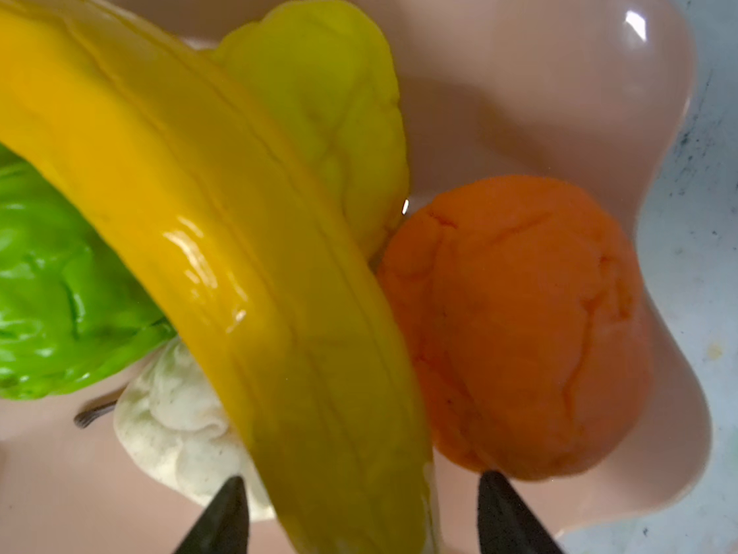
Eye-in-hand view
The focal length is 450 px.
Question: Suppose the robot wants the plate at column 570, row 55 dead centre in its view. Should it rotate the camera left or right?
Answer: Right

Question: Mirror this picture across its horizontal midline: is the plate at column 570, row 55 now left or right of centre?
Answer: Right

